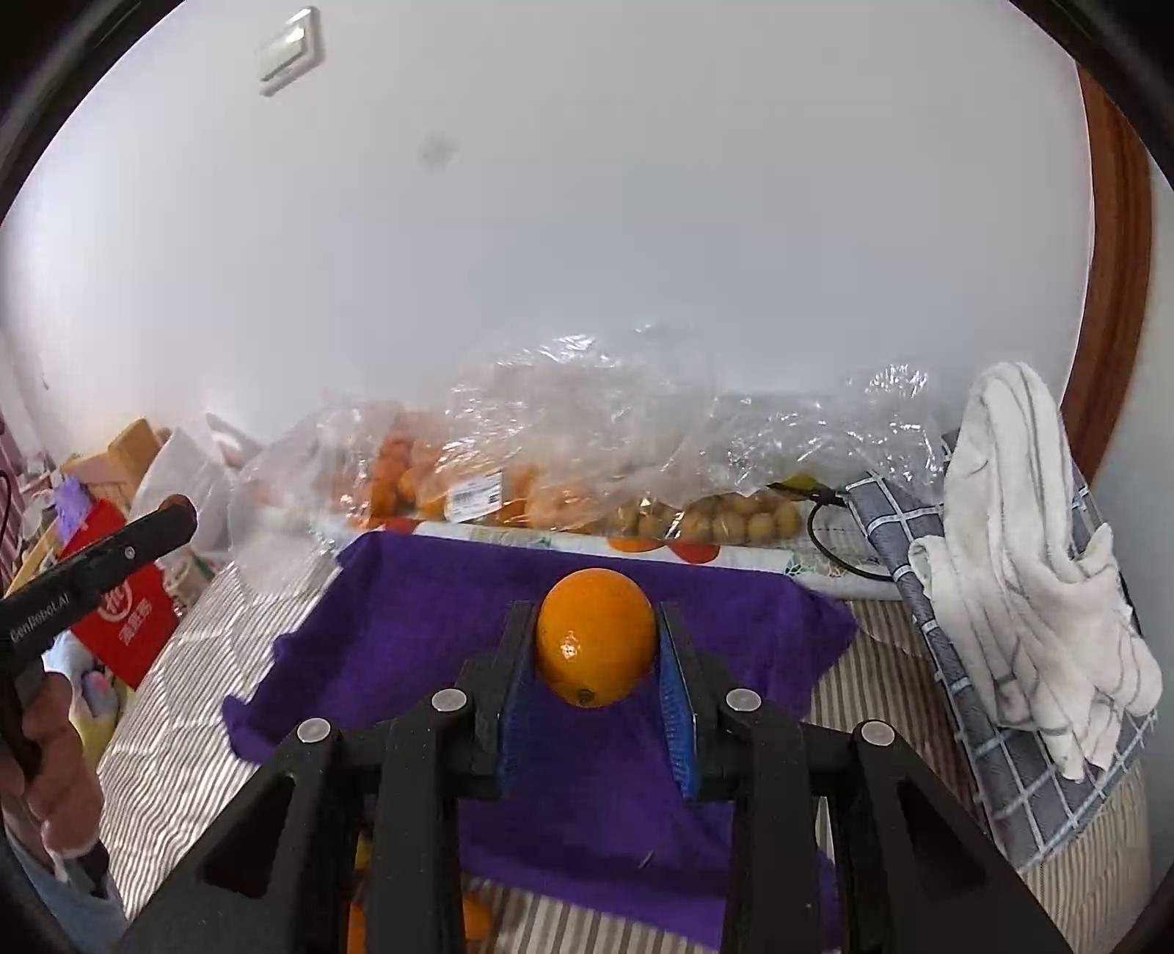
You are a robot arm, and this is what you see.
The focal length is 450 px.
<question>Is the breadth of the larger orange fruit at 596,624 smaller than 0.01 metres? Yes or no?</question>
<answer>No</answer>
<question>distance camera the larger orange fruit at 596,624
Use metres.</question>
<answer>Around 0.100 metres</answer>
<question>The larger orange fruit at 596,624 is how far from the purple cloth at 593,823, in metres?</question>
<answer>Around 0.165 metres</answer>
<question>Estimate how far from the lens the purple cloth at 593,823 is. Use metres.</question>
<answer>Around 0.190 metres</answer>
